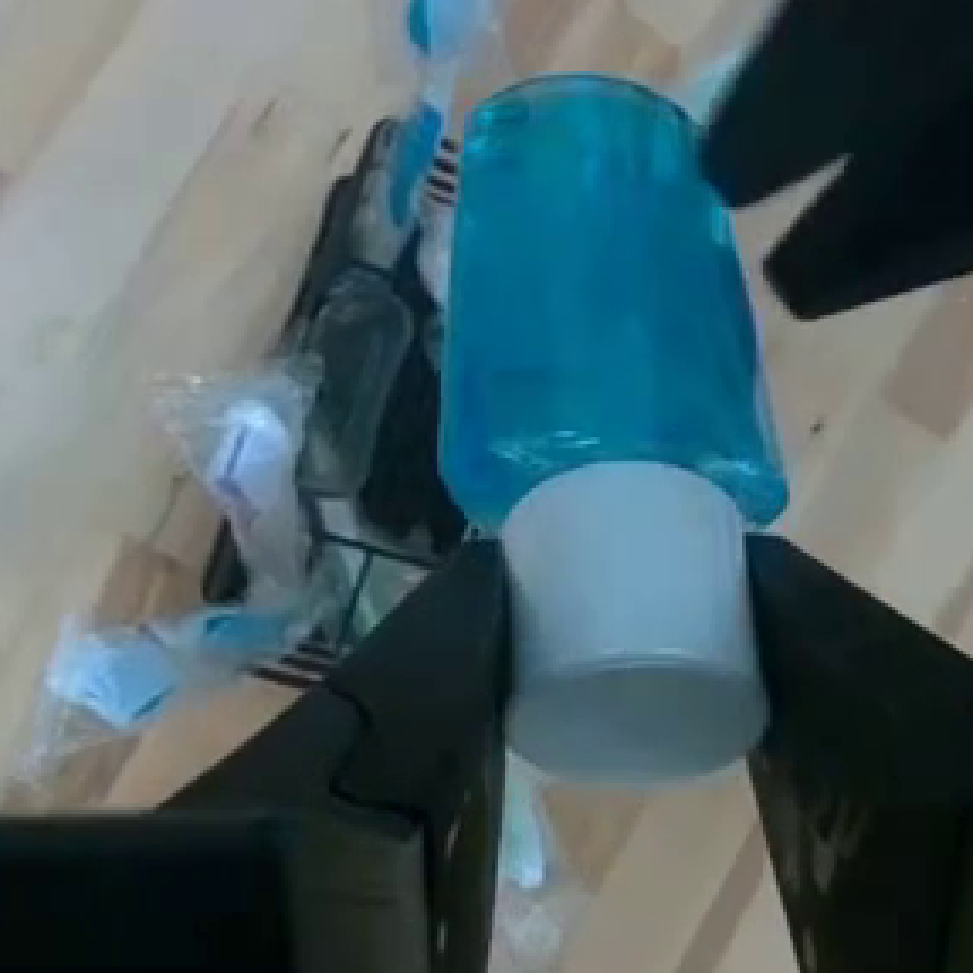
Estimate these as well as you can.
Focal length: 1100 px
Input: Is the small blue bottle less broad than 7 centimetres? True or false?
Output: true
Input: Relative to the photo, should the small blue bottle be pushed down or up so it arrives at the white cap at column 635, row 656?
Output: down
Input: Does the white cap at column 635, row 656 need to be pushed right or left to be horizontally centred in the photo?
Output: left
